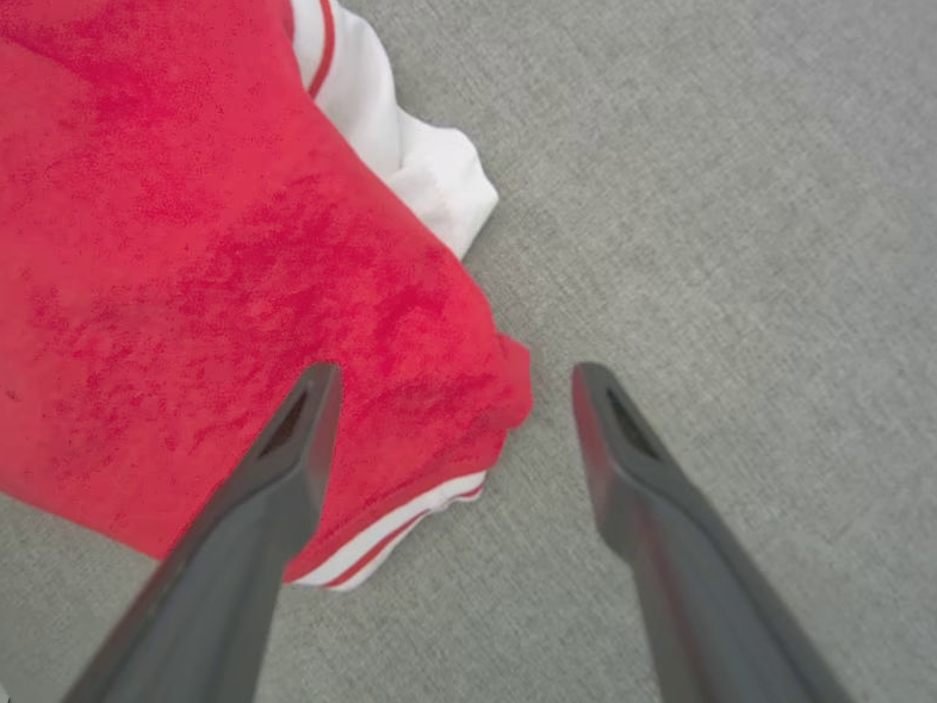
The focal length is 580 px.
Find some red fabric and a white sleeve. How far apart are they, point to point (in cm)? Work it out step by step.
Red fabric: at (57, 230), depth ≈ 13.9 cm
White sleeve: at (419, 156), depth ≈ 17.3 cm
Offset across the image ≈ 9.0 cm
Depth offset = 17.3 − 13.9 = 3.4 cm
Straight-line distance = √(offset across the image² + depth offset²) = √(9.0² + 3.4²) = 9.6 cm
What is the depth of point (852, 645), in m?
0.18
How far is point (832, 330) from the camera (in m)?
0.19
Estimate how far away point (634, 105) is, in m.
0.19
